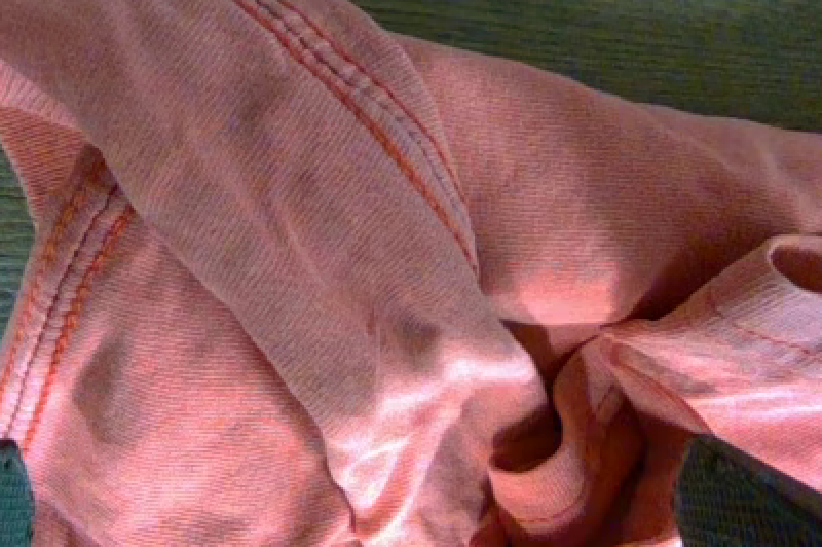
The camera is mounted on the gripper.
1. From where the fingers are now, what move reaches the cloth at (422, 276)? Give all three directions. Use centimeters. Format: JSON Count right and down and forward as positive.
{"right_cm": 1.0, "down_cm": -2.7, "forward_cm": 1.0}
